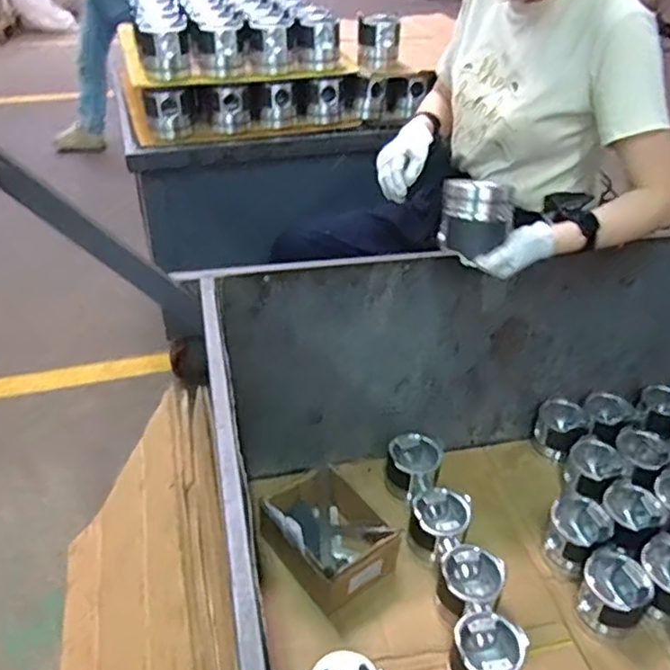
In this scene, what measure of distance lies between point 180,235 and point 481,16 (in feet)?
2.605

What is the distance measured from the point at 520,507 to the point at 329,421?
40.3 cm

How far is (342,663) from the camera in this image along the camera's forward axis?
33.79 inches

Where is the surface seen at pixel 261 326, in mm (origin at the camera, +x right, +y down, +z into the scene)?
(-121, -15, 1040)

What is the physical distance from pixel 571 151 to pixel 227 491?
822 millimetres

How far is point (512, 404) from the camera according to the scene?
1.274m

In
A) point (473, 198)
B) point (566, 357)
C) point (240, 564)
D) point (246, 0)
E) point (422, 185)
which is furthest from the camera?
point (246, 0)

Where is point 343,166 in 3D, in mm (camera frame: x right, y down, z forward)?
(20, -380, 1436)

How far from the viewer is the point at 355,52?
148.7 cm

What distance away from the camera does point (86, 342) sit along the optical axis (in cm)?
194.9

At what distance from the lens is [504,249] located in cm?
87.9

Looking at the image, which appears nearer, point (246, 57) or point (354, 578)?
point (354, 578)

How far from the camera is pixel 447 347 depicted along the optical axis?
1161 mm

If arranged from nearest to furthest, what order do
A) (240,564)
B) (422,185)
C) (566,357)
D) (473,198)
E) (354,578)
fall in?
(240,564) → (473,198) → (354,578) → (566,357) → (422,185)

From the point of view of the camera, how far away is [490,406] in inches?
49.68

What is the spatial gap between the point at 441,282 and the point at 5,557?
1.042 metres

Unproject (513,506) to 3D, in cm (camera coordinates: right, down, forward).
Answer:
(33.9, 32.6, 120.3)

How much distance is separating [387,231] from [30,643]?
105.9 centimetres

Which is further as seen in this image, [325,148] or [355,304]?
[325,148]

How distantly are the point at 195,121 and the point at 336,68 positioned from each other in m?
0.335

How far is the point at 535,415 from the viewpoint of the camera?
1285 millimetres

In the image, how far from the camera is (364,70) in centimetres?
142.4
